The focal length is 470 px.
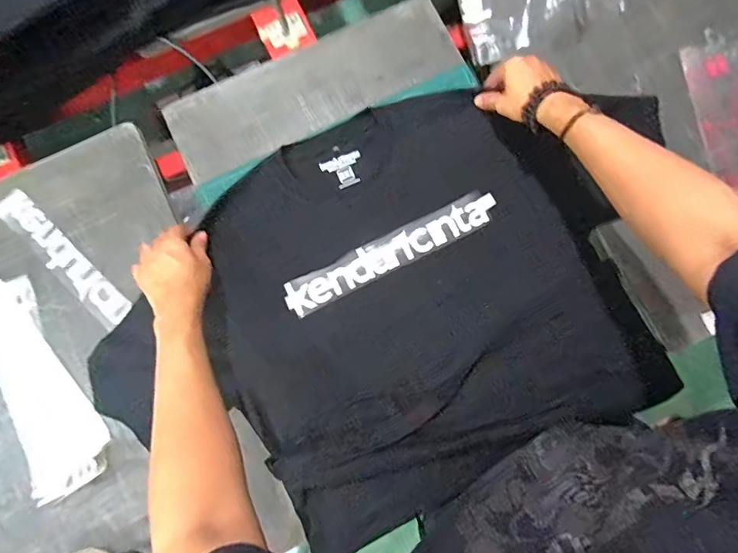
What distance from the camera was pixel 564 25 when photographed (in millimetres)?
674

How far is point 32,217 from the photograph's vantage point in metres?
0.71

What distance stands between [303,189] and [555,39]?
44.5cm

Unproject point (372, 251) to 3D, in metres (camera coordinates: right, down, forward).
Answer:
(0.005, -0.036, 0.661)

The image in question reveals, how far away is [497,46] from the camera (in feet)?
2.30

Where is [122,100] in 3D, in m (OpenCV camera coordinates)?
(-0.410, -0.294, 0.786)

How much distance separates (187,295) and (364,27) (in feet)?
1.63

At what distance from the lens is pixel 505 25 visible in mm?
706

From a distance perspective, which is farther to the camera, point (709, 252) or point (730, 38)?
point (730, 38)

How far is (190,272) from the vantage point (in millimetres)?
577

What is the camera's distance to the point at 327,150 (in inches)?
26.95

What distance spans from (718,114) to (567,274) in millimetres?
330

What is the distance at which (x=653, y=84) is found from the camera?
0.68 metres

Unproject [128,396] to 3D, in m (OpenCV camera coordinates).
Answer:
(-0.330, 0.163, 0.666)

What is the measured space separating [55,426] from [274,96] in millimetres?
554

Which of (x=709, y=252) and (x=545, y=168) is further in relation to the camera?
(x=545, y=168)

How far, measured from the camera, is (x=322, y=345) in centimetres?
66.1

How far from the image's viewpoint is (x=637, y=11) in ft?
2.28

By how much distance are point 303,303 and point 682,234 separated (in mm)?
457

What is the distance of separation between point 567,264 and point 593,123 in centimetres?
23.7
